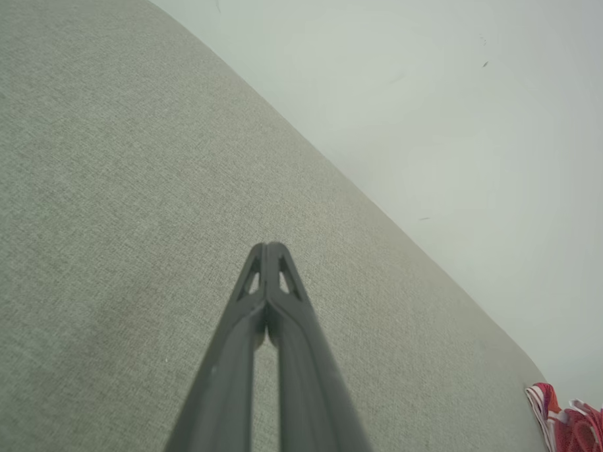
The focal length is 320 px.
**I'd like the distance from the camera to point (149, 331).**
Around 153mm

**closer to camera: point (122, 13) or point (265, 10)?**
Point (122, 13)

**Quick one: point (165, 173) nearer the lens than point (414, 254)? Reply YES or NO.**
YES

**distance from camera to point (596, 97)?**
Around 531mm

**Tell me the distance between the camera and point (298, 9).**
Around 499mm

**Measure how far point (596, 97) and point (265, 10) are from each other.**
Around 543mm

